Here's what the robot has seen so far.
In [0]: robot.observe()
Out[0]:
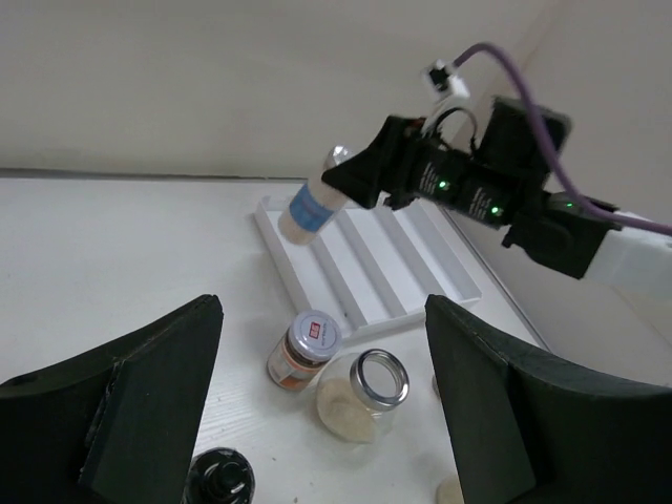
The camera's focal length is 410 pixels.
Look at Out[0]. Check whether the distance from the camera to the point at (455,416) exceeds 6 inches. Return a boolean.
False
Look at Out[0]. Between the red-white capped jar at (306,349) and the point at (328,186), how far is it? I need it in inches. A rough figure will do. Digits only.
8
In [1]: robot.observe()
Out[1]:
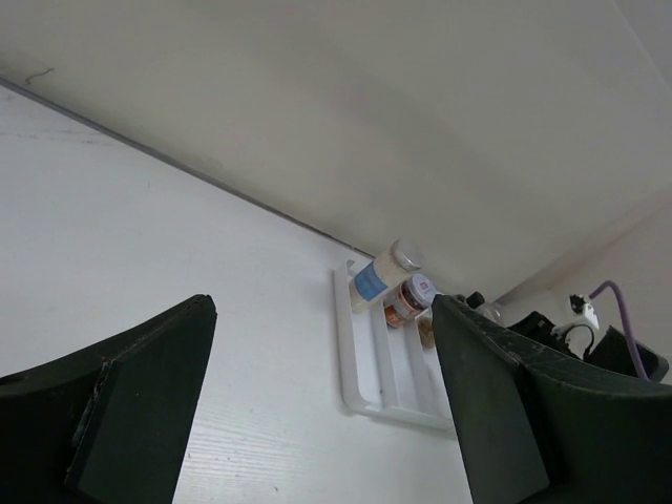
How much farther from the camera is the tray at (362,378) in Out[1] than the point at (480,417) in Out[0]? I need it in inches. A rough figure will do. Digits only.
21
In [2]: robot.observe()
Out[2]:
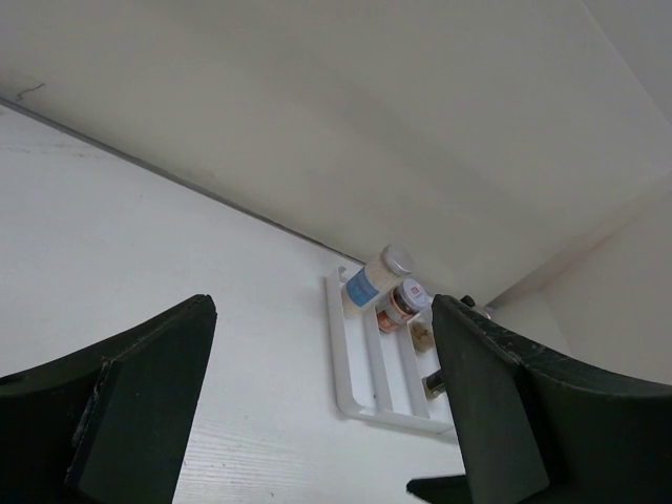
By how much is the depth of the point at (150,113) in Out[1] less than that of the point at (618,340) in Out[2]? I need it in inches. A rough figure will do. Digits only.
9
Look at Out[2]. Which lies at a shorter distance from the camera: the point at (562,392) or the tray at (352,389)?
point at (562,392)
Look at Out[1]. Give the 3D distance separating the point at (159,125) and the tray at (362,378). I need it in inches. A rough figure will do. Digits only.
19
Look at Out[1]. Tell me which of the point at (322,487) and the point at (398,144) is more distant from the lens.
point at (398,144)
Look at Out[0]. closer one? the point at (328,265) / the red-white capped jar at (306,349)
red-white capped jar at (306,349)
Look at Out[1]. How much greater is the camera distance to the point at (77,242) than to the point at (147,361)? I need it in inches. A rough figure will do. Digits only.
15
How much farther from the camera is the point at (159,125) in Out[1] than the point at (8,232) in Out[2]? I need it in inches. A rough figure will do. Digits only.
6
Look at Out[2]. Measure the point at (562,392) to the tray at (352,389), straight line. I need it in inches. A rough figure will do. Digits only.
22
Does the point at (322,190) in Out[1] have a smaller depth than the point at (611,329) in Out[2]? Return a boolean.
True
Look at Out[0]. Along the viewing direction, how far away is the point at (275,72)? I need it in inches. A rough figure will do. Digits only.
24
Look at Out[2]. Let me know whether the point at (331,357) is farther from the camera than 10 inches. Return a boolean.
True
